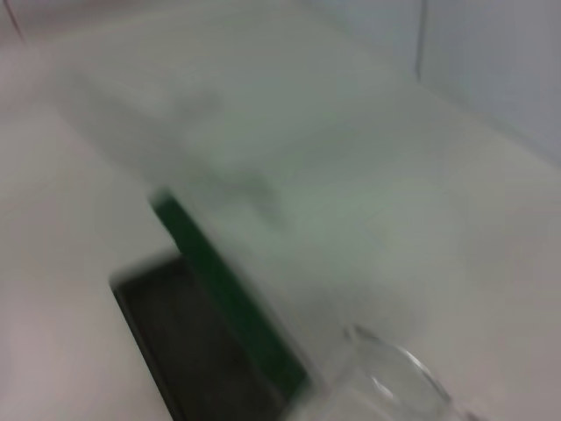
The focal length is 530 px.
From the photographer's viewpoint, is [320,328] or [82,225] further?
[82,225]

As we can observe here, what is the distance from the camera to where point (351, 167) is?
1.635 feet

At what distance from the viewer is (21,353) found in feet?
1.205

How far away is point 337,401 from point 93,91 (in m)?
0.463

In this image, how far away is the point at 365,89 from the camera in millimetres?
601

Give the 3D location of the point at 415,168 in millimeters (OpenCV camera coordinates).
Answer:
(119, -40, 493)

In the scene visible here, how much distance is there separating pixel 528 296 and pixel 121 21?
655mm

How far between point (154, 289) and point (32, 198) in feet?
0.553

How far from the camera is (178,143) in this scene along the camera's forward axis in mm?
538

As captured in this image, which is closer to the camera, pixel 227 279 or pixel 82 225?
pixel 227 279

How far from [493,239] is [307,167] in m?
0.175

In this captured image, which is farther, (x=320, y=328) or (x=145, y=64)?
(x=145, y=64)

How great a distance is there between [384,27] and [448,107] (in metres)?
0.118

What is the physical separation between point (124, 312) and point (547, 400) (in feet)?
0.942

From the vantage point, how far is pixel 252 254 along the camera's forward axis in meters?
0.423

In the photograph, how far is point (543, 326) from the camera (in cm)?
36.5

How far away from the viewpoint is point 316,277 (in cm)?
40.4

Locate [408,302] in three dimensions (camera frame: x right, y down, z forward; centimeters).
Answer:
(8.8, 6.5, 38.5)

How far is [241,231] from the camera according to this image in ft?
1.452

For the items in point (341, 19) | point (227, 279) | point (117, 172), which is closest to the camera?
point (227, 279)

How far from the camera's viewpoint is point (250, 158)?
0.516 metres

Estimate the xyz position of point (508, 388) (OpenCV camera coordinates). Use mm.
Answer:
(139, 110, 335)

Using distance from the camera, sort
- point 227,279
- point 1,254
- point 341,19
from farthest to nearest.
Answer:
point 341,19 > point 1,254 > point 227,279
